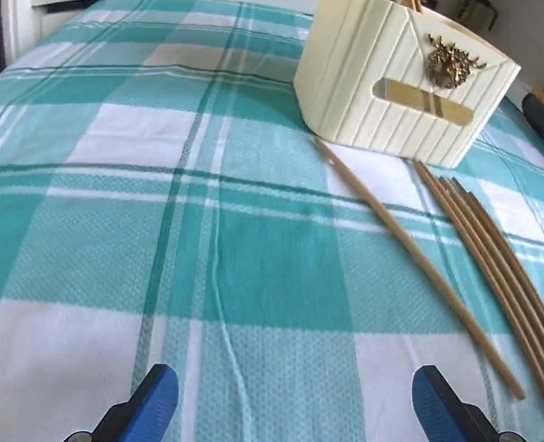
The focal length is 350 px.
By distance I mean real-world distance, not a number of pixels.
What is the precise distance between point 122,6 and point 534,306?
0.69 metres

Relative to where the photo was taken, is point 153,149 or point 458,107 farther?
point 458,107

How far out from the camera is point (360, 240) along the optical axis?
204 millimetres

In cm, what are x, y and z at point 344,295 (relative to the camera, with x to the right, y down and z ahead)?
(3.8, 3.8, 17.4)

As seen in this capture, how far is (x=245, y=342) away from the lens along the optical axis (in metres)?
0.14

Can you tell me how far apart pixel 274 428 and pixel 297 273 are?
80 mm

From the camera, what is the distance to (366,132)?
26.5 cm

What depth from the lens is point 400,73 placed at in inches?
8.90

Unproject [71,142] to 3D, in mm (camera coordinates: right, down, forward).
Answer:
(-142, -61, 213)

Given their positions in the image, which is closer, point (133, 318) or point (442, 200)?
point (133, 318)

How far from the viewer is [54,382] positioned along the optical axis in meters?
0.11

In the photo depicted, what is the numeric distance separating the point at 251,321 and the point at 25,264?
4.75 inches

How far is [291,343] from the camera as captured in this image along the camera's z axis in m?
0.15

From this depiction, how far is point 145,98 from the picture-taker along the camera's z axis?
266mm

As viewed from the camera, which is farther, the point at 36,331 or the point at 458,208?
the point at 458,208

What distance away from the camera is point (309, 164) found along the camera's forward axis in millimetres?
245

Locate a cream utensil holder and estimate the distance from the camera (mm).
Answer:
(398,91), 237 mm

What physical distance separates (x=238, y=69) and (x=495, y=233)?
0.947 feet
